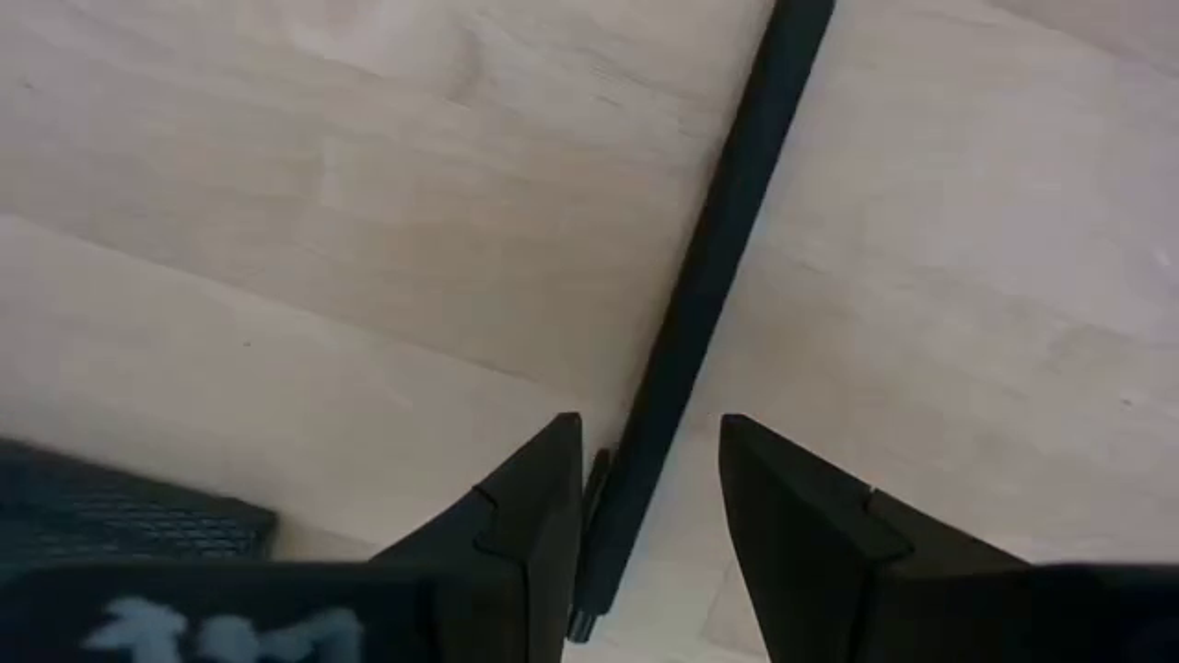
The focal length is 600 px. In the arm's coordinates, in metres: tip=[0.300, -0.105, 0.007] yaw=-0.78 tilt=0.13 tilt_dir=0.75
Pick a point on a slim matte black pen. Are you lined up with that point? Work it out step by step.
Slim matte black pen: at (699, 302)
Where the gripper would land: (645, 416)
Offset right in the picture ≈ 0.010 m
Offset up in the picture ≈ 0.023 m
Picture right, in the arm's axes = (cos(yaw), sin(yaw)) = (cos(-0.78), sin(-0.78)) = (0.711, -0.703)
Picture up, in the arm's axes = (-sin(yaw), cos(yaw)) = (0.703, 0.711)
Move = offset right × picture right + offset up × picture up = 0.010 × (0.711, -0.703) + 0.023 × (0.703, 0.711) = (0.023, 0.009) m
Target = tip + move = (0.300, -0.105) + (0.023, 0.009) = (0.323, -0.096) m
Distance to move = √(0.023² + 0.009²) = 0.025 m
Lined up (within 0.02 m)? 0.025 ≥ 0.02, so no
